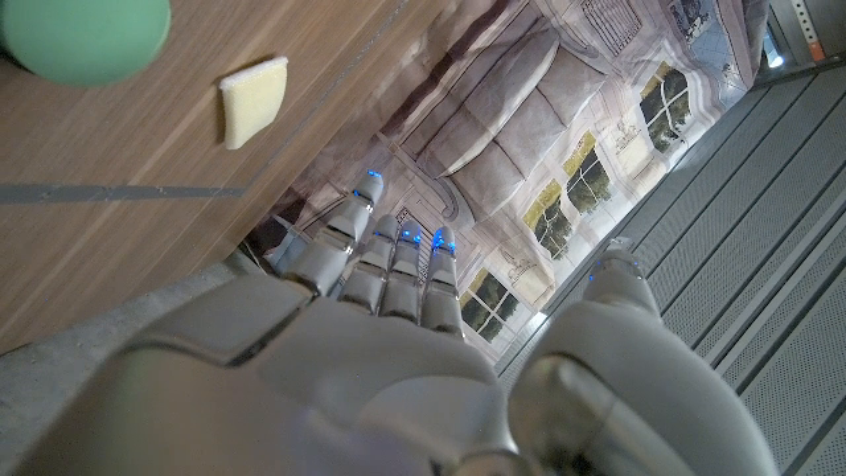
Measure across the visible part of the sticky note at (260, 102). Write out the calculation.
Physical size ≈ 6.8 cm
Opposite edges: (223, 106), (282, 100)
Apparent size = √((282 − 223)² + (106 − 100)²) = 59 px
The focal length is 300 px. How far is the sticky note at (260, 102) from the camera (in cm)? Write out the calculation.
Depth = focal length × physical size ÷ apparent size = 300 × 6.8 ÷ 59 = 34.6 cm
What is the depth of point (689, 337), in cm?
131.1
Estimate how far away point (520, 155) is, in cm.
83.4
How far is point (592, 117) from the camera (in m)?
0.88
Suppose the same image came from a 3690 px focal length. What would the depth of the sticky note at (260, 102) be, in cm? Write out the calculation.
Depth = focal length × physical size ÷ apparent size = 3690 × 6.8 ÷ 59 = 425.3 cm
